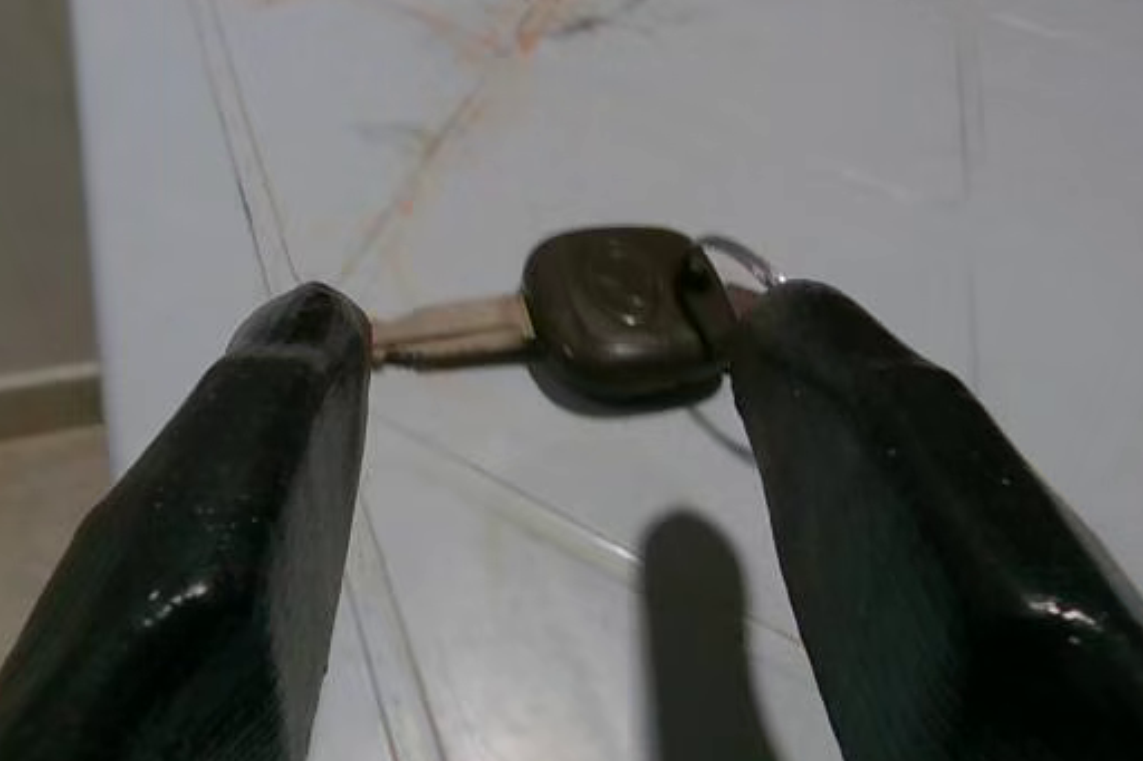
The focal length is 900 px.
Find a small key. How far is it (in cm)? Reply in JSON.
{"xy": [621, 318], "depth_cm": 14.3}
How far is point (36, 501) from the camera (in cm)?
88.7
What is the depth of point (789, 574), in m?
0.093
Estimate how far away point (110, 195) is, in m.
0.168
